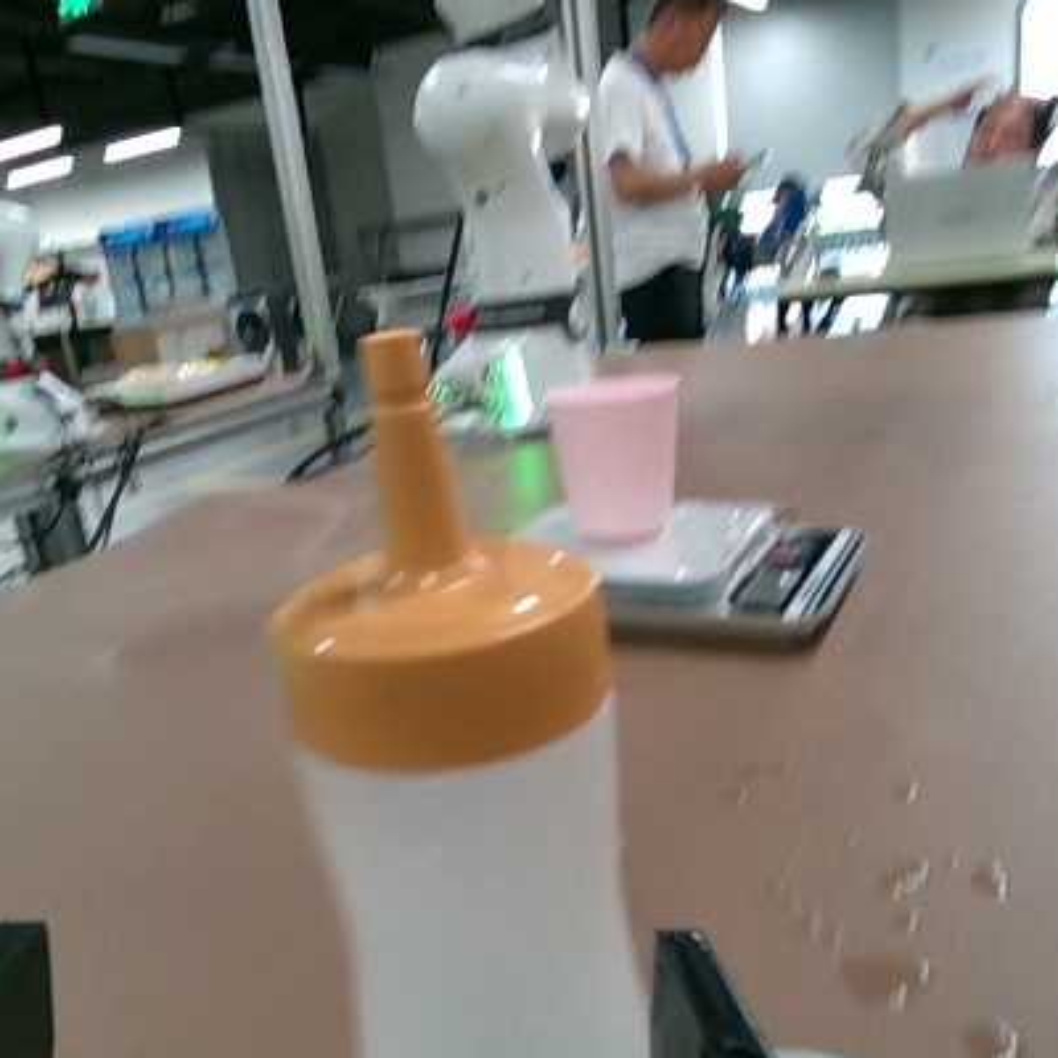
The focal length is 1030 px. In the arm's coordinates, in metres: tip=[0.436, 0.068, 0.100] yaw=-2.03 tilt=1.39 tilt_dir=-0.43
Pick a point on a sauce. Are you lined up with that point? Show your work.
Sauce: pixel (464, 863)
Spot straight below the gripper: (359, 948)
Offset right in the image ≈ 0.019 m
Offset up in the image ≈ -0.005 m, after correcting for the viewing angle (in raw pixels, the point is above the landing spot)
Image right, in the arm's axes = (cos(yaw), sin(yaw)) = (cos(-2.03), sin(-2.03)) = (-0.443, -0.896)
Image up, in the arm's axes = (-sin(yaw), cos(yaw)) = (0.896, -0.443)
Move = offset right × image right + offset up × image up = 0.019 × (-0.443, -0.896) + (-0.005) × (0.896, -0.443) = (-0.013, -0.015) m
Goal = tip + move = (0.436, 0.068) + (-0.013, -0.015) = (0.423, 0.053) m
Length of the move = √((-0.013)² + (-0.015)²) = 0.01985 m
Lined up (within 0.02 m)? 0.01985 < 0.02, so yes
